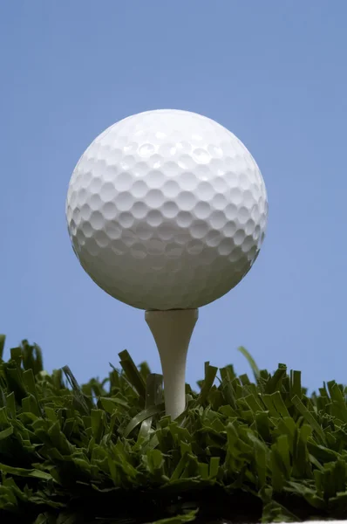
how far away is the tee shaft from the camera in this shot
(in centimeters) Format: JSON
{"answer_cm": 22.5}

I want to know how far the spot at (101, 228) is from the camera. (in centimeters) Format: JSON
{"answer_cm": 21.7}

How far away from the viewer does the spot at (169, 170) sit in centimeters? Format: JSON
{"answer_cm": 21.5}

